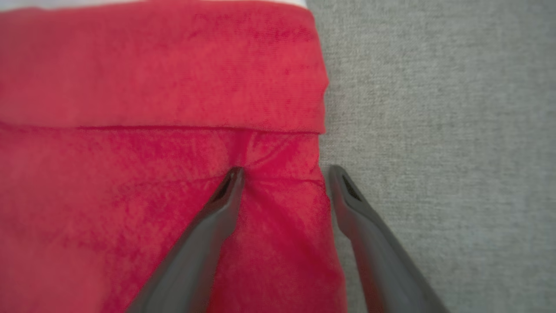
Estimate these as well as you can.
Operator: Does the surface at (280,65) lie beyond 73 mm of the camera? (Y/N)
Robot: Y
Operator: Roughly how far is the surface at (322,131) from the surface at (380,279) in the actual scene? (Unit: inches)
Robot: ~2.3 in
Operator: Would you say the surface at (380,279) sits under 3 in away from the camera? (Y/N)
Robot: Y
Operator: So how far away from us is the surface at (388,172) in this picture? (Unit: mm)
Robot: ~90 mm
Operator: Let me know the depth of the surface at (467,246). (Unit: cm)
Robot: ~8.2 cm
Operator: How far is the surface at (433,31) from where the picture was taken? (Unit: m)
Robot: ~0.093 m
